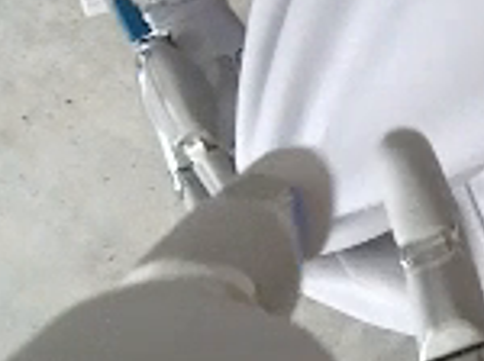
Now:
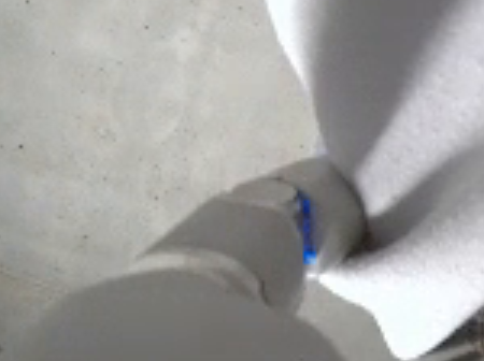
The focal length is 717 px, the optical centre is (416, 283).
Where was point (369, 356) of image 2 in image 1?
out of view
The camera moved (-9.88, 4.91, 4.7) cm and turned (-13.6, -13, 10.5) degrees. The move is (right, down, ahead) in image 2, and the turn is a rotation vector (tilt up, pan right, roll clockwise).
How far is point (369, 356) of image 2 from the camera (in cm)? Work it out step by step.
In image 1: out of view, so can't triangulate
Depth ~ 124.7 cm
